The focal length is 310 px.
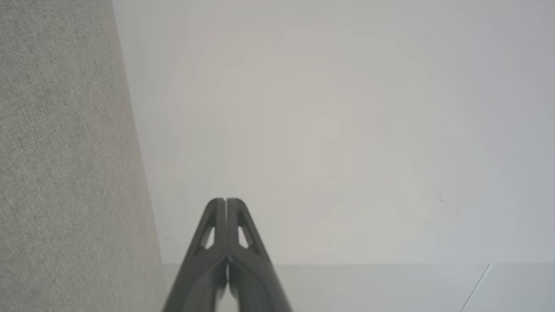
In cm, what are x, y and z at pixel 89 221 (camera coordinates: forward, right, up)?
(24.5, -16.2, -5.7)

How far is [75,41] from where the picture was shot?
0.23 metres

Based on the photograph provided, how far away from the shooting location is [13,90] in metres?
0.16

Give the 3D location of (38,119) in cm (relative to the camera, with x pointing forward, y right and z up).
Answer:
(17.7, -15.5, 2.4)

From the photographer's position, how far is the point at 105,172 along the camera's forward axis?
27.8 centimetres

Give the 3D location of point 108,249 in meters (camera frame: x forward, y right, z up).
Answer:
(0.286, -0.168, -0.093)

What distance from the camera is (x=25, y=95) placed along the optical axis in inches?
6.53

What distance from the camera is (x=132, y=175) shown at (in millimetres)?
369

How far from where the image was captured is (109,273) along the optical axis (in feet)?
0.95

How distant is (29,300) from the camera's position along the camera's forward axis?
17.2 centimetres

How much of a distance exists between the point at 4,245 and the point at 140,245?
0.26 meters

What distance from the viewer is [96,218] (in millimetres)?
259

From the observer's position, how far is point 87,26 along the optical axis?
248mm
